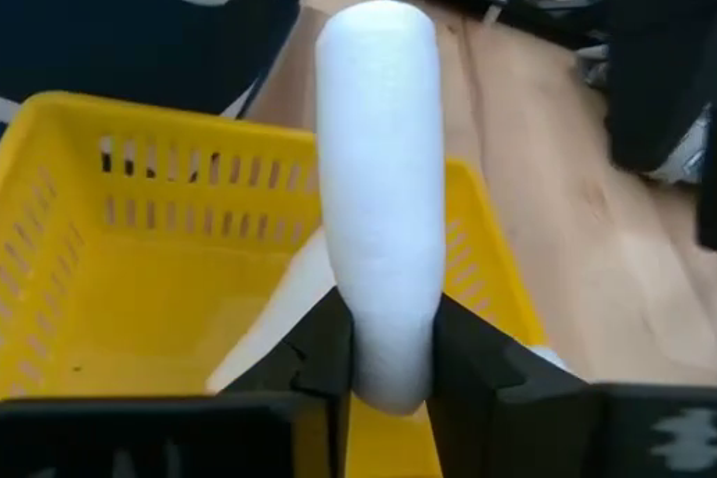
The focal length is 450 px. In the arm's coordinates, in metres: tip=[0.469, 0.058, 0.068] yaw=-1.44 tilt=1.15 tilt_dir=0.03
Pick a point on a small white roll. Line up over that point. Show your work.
Small white roll: at (380, 118)
Where the gripper would land: (380, 310)
Gap right in the image ~ -0.013 m
Gap up in the image ~ 0.010 m
Image right, in the arm's axes = (cos(yaw), sin(yaw)) = (cos(-1.44), sin(-1.44)) = (0.130, -0.991)
Image up, in the arm's axes = (-sin(yaw), cos(yaw)) = (0.991, 0.130)
Move = gap right * image right + gap up * image up = -0.013 * (0.130, -0.991) + 0.010 * (0.991, 0.130) = (0.008, 0.014) m
Target = tip + move = (0.469, 0.058) + (0.008, 0.014) = (0.477, 0.072) m
Distance to move = sqrt(0.008**2 + 0.014**2) = 0.016 m
Lined up already (within 0.02 m)? 0.016 < 0.02, so yes
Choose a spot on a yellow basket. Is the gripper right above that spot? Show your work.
Yellow basket: at (138, 220)
Where the gripper would land: (380, 310)
Gap right in the image ~ -0.077 m
Gap up in the image ~ 0.058 m
Image right, in the arm's axes = (cos(yaw), sin(yaw)) = (cos(-1.44), sin(-1.44)) = (0.130, -0.991)
Image up, in the arm's axes = (-sin(yaw), cos(yaw)) = (0.991, 0.130)
Move = gap right * image right + gap up * image up = -0.077 * (0.130, -0.991) + 0.058 * (0.991, 0.130) = (0.047, 0.084) m
Target = tip + move = (0.469, 0.058) + (0.047, 0.084) = (0.516, 0.142) m
Distance to move = sqrt(0.047**2 + 0.084**2) = 0.096 m
Lined up (within 0.02 m)? 0.096 >= 0.02, so no
